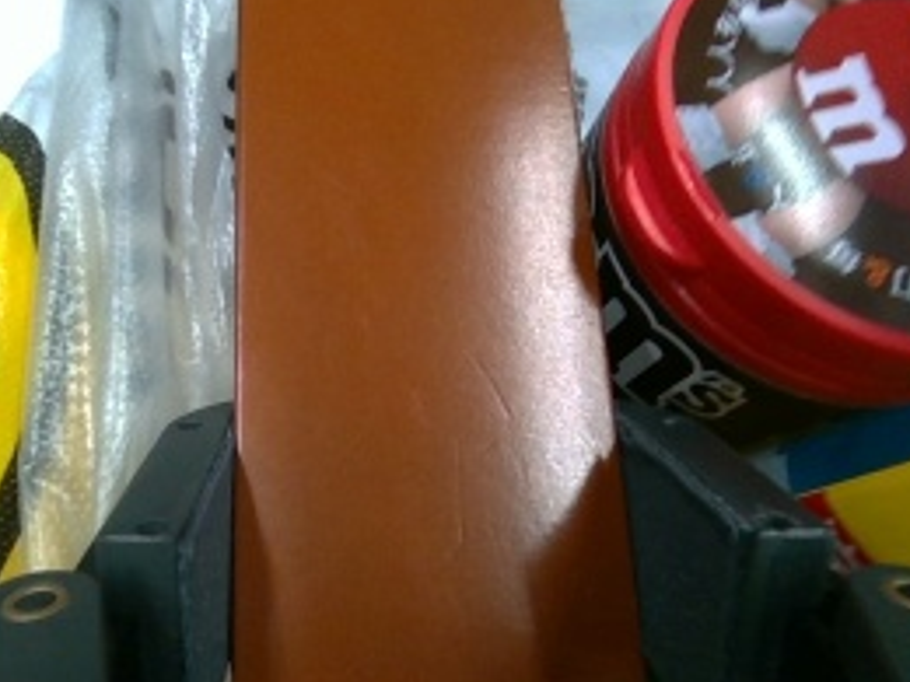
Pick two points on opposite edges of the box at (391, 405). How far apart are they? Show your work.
Actual size ≈ 4.2 cm
Edge pixels: (239, 405), (610, 405)
Size in the image = 610 − 239 = 371 px
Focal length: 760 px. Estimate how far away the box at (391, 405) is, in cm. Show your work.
Depth = focal length × actual size / size in the image = 760 × 4.2 / 371 = 8.6 cm
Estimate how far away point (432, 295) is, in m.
0.089
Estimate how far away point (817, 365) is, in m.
0.090
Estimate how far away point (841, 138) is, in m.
0.088
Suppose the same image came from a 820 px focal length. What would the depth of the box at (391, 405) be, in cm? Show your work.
Depth = focal length × actual size / size in the image = 820 × 4.2 / 371 = 9.3 cm
